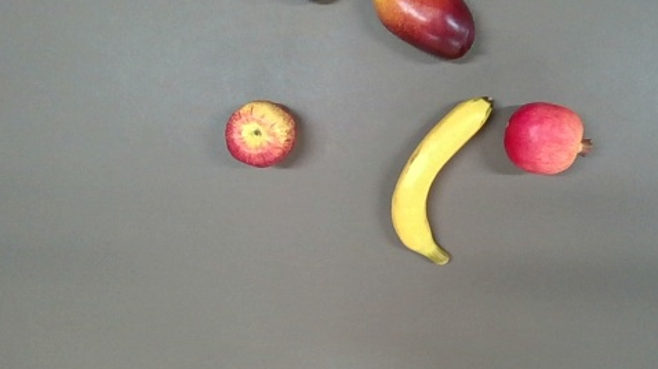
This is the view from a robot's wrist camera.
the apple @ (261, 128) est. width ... 7 centimeters
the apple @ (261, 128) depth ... 56 centimeters
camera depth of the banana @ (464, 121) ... 56 centimeters
